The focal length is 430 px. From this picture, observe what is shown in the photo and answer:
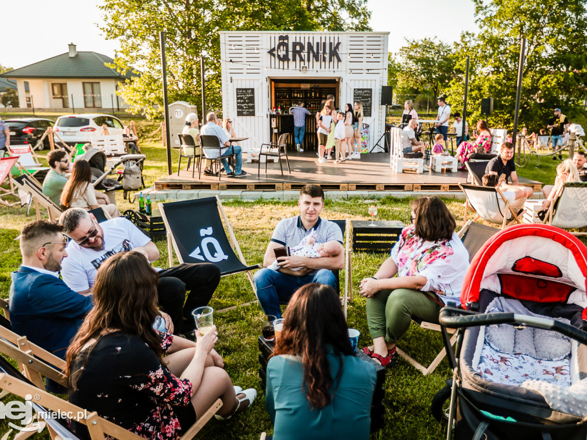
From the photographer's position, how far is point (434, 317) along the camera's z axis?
2.96 m

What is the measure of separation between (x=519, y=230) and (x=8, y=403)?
3414 mm

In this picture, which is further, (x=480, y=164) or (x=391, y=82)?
(x=391, y=82)

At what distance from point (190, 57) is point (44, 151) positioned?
7727 mm

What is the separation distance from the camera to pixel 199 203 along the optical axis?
4571 mm

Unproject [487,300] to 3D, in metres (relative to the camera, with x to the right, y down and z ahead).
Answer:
(1.25, 0.52, 2.69)

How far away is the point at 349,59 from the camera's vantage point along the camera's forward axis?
13309 mm

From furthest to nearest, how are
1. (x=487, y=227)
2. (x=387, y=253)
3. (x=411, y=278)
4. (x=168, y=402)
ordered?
(x=387, y=253) > (x=487, y=227) > (x=411, y=278) > (x=168, y=402)

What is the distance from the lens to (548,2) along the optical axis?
1628 cm

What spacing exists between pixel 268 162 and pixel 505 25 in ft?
41.8

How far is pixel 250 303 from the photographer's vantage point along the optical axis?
4.11 m

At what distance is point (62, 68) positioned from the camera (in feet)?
119

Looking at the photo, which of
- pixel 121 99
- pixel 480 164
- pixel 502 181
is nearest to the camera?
pixel 502 181

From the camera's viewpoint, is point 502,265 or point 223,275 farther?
point 223,275

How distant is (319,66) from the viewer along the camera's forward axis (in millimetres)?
13371

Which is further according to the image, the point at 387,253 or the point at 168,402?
the point at 387,253

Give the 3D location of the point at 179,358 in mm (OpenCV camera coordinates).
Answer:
(-638, 776, 2407)

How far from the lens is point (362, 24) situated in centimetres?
2692

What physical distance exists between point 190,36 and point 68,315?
20252 millimetres

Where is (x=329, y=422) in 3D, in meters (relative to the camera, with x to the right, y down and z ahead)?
(0.14, 0.77, 1.62)

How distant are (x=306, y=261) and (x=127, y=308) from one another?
1.74 metres

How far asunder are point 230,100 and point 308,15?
1164cm

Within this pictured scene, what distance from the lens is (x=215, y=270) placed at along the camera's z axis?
142 inches
